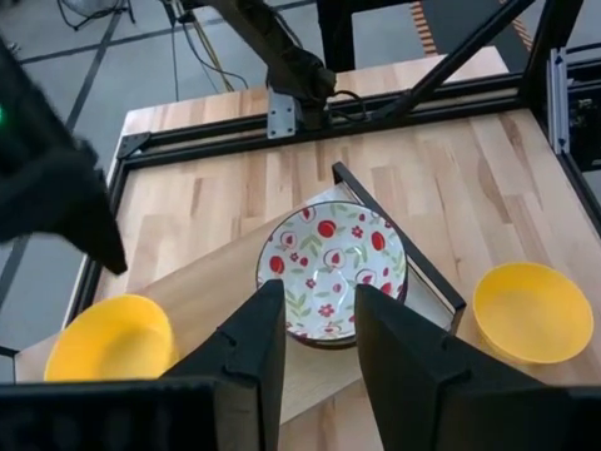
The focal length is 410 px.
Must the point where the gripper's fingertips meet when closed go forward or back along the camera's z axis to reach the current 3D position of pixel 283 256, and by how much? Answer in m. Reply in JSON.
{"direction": "forward", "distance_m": 0.247}

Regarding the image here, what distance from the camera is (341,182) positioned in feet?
1.509

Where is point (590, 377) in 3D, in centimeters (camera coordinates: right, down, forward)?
(32.3, 17.0, 45.7)

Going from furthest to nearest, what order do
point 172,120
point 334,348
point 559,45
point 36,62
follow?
1. point 36,62
2. point 172,120
3. point 559,45
4. point 334,348

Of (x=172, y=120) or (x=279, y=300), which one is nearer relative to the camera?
(x=279, y=300)

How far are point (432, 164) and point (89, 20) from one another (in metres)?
3.464

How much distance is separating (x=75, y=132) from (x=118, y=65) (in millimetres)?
686

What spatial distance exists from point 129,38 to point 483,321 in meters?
3.181

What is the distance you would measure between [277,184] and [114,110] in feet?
6.783

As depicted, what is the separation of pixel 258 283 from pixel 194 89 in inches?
90.36

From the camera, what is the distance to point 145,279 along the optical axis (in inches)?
24.47

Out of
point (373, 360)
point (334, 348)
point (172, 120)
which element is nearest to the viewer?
point (373, 360)

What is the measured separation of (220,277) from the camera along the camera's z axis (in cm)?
44.4

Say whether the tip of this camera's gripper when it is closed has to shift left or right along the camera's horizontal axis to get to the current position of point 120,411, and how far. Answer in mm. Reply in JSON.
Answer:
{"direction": "left", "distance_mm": 22}

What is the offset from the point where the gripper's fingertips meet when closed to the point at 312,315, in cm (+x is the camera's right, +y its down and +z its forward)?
(0.4, 5.6, 23.7)

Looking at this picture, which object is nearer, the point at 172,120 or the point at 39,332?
the point at 172,120

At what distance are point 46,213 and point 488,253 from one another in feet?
1.716

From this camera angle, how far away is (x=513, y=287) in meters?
0.511

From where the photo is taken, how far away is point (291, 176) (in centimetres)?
70.0

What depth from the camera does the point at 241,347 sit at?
0.068 meters

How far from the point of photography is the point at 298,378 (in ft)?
1.161

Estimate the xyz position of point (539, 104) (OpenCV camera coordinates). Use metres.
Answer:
(0.395, -0.200, 0.682)

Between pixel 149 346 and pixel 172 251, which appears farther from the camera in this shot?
pixel 172 251

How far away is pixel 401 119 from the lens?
72.3cm

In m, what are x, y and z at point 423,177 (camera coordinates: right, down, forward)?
(0.196, -0.077, 0.655)

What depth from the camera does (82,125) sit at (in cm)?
229.7

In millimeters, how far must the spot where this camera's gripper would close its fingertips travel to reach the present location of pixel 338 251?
251
